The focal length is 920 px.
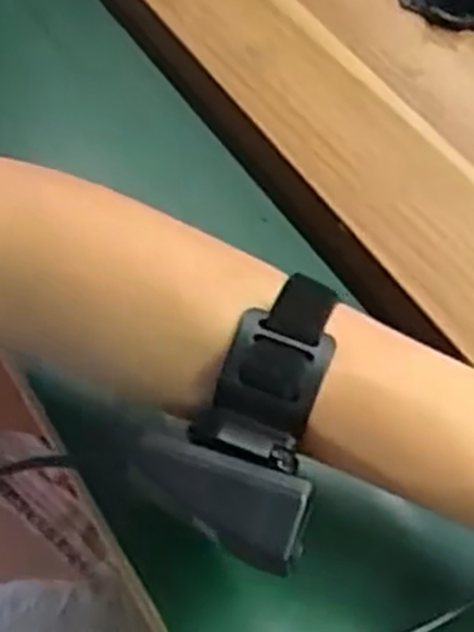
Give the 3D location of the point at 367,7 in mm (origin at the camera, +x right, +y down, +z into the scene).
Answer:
(85, -202, 599)

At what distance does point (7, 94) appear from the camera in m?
0.605

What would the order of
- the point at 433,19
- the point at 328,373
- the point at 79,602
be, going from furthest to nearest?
the point at 433,19 → the point at 79,602 → the point at 328,373

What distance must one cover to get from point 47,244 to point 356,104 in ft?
0.836

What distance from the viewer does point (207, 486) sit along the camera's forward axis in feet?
1.104

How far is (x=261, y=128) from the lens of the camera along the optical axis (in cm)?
52.6

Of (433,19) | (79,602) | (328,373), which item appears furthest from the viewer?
(433,19)

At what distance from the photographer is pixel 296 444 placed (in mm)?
342

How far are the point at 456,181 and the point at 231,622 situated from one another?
26.7 cm

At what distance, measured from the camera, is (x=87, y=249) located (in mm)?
351

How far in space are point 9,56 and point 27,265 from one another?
0.311 metres

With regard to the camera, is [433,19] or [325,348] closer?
[325,348]

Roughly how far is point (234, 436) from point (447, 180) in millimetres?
241

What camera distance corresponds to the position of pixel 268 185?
1.732 feet

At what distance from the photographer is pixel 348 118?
52.7cm

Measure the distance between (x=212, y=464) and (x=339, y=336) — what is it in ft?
0.217

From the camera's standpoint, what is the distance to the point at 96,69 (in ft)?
1.932

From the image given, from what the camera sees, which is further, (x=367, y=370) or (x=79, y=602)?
(x=79, y=602)

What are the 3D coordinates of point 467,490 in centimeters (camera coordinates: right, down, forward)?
(8.0, 6.1, 32.8)

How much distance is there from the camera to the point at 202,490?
1.103 feet

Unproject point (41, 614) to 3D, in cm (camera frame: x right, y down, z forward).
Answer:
(-11.1, 16.9, 52.0)

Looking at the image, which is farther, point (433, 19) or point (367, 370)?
point (433, 19)

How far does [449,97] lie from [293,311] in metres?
0.273
